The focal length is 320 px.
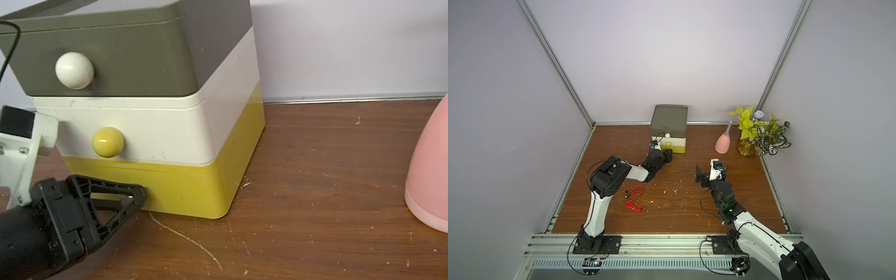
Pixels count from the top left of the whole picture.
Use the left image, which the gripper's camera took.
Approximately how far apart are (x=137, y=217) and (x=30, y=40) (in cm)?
21.0

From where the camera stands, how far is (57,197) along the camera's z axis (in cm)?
28.2

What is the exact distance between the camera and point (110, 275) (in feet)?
1.125

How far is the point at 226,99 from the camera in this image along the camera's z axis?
35.9 centimetres

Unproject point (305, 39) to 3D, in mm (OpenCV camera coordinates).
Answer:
(132, -148, 504)

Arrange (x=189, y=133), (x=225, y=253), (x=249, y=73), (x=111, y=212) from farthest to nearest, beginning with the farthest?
1. (x=249, y=73)
2. (x=111, y=212)
3. (x=225, y=253)
4. (x=189, y=133)

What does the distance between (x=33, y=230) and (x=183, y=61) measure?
179mm

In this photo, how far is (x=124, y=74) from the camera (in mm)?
291

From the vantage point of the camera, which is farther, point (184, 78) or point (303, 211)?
point (303, 211)

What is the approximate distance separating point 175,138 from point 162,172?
5.1 cm

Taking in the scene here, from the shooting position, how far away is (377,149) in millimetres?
416

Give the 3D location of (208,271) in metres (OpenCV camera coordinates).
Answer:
(-0.014, 0.122, 0.321)

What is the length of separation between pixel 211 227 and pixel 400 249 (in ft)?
0.640

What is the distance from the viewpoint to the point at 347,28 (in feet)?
1.573

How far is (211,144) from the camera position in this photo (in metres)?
0.324

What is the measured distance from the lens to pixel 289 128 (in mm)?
493

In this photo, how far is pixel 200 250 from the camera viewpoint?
343mm

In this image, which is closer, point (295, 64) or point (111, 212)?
point (111, 212)

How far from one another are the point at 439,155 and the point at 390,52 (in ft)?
0.852

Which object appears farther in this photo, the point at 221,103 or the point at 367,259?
the point at 221,103

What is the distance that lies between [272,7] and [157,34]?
288mm

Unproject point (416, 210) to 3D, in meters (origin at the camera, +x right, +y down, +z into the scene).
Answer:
(0.197, 0.067, 0.312)

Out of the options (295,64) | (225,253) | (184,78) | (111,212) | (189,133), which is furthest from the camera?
(295,64)
